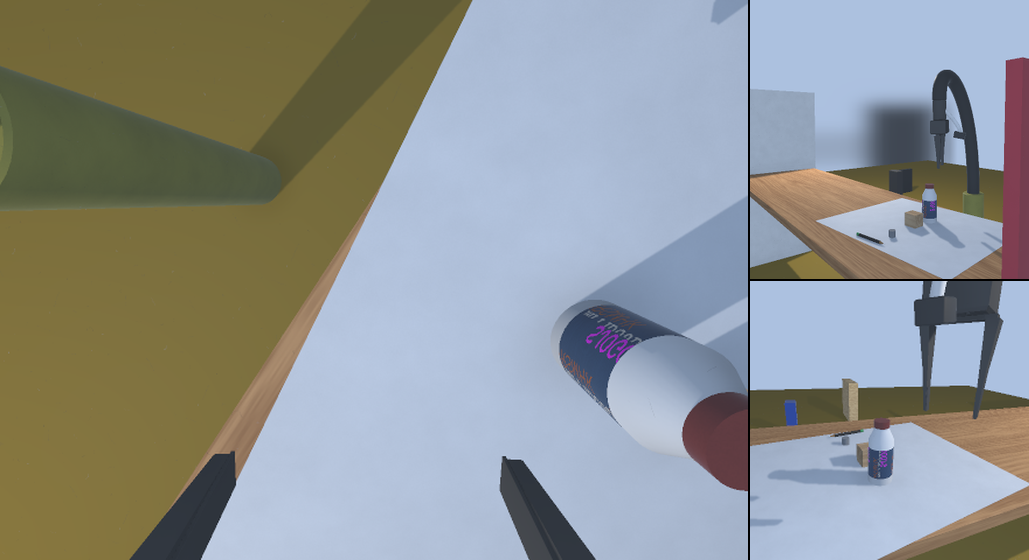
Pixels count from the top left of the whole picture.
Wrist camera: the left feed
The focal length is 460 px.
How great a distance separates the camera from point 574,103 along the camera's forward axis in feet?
0.835

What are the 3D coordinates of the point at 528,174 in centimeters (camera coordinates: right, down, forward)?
(8.8, -6.0, 26.2)

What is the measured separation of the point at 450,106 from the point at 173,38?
778 millimetres

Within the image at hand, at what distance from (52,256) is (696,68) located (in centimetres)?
104.5

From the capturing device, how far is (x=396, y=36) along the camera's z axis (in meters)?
0.815

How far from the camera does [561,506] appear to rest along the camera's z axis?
0.970ft

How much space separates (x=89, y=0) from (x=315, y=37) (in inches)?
16.16

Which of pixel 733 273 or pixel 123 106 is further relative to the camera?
pixel 123 106

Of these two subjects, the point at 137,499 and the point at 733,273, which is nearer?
the point at 733,273

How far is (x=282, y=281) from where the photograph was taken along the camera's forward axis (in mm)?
897

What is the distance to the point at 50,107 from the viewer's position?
0.284 meters

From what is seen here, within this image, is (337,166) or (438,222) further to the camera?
(337,166)

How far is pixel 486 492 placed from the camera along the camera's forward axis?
11.66 inches

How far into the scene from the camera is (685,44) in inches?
9.74

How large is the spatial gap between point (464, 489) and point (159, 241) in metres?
0.791

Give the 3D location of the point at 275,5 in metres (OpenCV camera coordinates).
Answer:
(-0.173, -0.487, 0.813)

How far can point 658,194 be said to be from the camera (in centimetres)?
26.1
